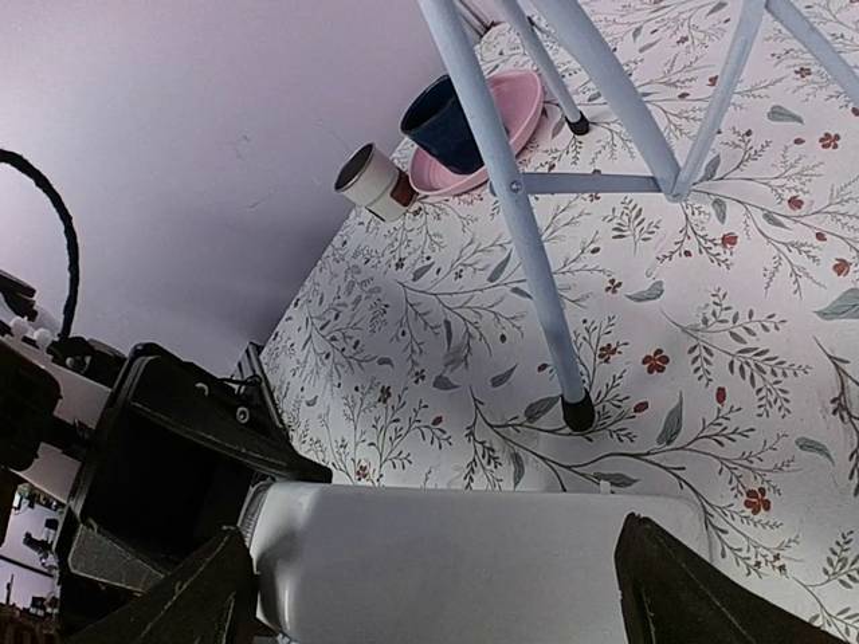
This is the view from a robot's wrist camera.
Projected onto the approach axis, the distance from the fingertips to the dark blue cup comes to 40.8 cm.
